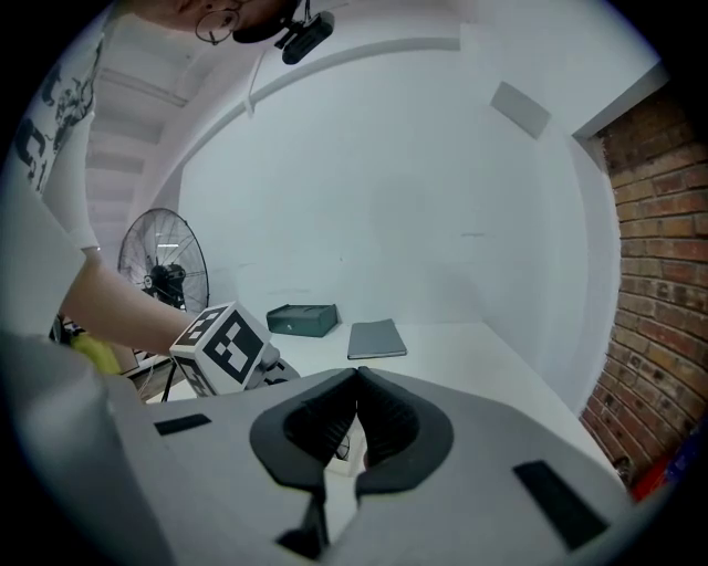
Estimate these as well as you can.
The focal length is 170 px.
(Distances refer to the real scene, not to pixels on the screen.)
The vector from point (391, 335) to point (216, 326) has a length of 18.6 inches.
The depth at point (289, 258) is 29.2 inches.
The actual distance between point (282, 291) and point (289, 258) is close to 6.6 inches.
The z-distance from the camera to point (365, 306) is 26.2 inches.
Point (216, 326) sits 4.9 inches from the camera.
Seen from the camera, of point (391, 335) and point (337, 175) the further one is point (337, 175).
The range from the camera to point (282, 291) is 30.6 inches.
